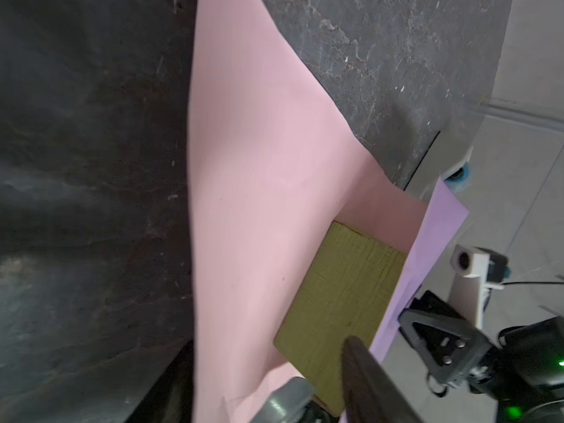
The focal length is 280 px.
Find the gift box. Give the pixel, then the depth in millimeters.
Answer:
(344, 301), 236 millimeters

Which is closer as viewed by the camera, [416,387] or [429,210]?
[429,210]

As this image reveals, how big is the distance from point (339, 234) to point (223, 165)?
14.5 centimetres

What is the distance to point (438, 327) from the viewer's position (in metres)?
0.306

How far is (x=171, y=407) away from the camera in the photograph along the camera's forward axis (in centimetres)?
7.7

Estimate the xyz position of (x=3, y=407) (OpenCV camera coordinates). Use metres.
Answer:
(-0.102, 0.067, 0.102)

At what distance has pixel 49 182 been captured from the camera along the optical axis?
0.082 metres

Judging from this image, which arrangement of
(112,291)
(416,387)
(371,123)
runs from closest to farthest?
(112,291) → (371,123) → (416,387)

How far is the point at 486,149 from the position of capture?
2.598 feet

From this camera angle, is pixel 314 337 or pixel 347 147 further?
pixel 314 337

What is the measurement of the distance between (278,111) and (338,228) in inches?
5.21

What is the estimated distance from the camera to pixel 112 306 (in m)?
0.118

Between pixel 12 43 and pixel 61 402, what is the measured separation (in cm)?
13.1

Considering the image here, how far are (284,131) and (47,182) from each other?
109 millimetres

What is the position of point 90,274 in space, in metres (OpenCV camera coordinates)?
(-0.074, 0.022, 0.105)

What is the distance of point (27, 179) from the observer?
7.8cm

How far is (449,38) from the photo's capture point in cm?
29.6

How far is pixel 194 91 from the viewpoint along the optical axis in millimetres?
105
